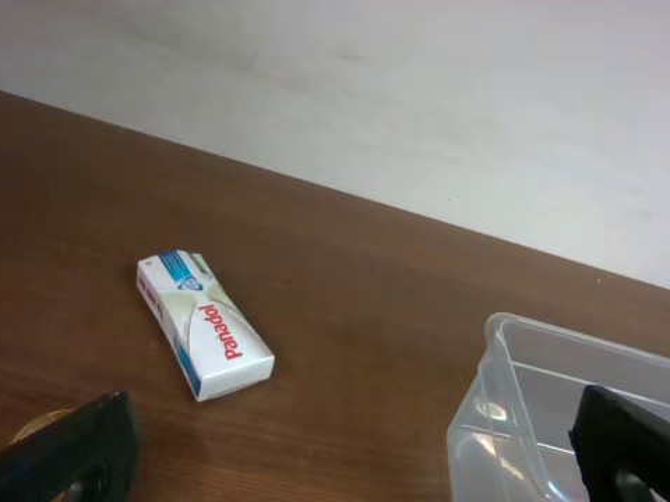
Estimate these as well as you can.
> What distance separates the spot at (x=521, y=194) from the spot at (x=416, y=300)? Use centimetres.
26.5cm
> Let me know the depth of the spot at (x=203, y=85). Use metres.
0.572m
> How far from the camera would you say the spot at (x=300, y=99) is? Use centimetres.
57.0cm
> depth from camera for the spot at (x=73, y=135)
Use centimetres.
54.2cm
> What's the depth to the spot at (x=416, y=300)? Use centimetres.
44.8cm
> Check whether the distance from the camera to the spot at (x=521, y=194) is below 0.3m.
No
